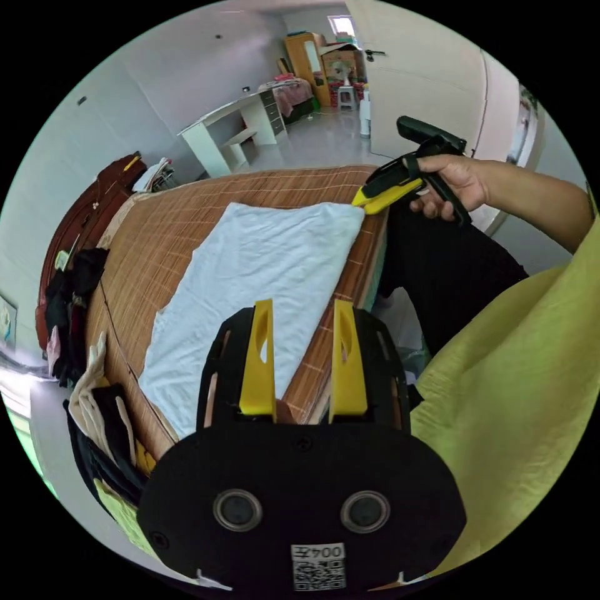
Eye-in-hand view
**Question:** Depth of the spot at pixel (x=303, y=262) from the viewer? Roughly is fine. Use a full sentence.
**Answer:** The spot at pixel (x=303, y=262) sits 0.27 m from the camera.

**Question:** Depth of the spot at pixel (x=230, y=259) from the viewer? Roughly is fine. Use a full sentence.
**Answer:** The spot at pixel (x=230, y=259) sits 0.35 m from the camera.

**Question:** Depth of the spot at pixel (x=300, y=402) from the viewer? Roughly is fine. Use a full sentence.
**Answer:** The spot at pixel (x=300, y=402) sits 0.21 m from the camera.

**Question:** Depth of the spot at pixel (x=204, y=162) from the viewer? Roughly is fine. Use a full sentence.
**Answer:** The spot at pixel (x=204, y=162) sits 1.29 m from the camera.

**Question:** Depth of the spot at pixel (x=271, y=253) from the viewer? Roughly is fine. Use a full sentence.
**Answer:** The spot at pixel (x=271, y=253) sits 0.31 m from the camera.

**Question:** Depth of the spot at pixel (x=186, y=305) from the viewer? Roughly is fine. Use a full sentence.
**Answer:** The spot at pixel (x=186, y=305) sits 0.34 m from the camera.

